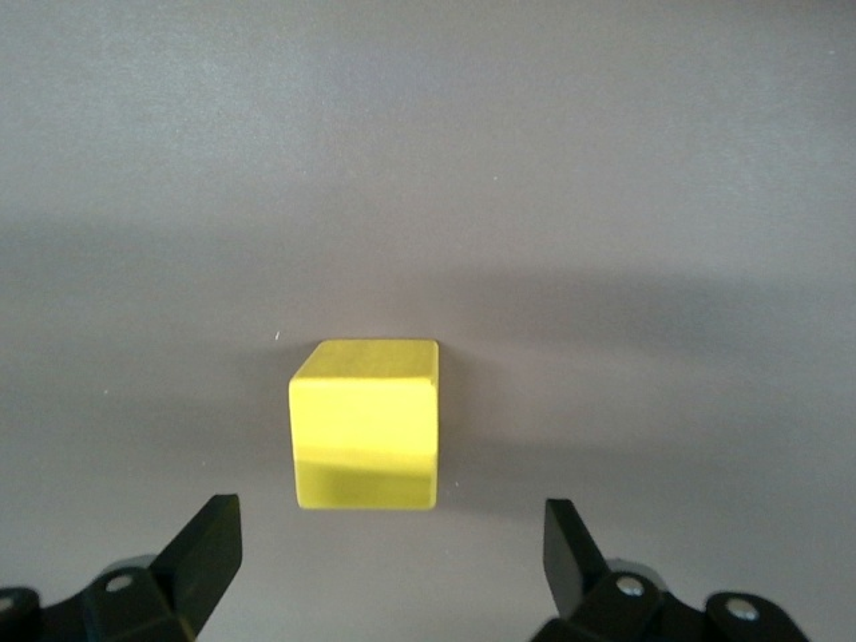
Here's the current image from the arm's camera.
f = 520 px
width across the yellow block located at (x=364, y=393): 0.050 meters
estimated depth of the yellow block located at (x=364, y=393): 0.174 meters
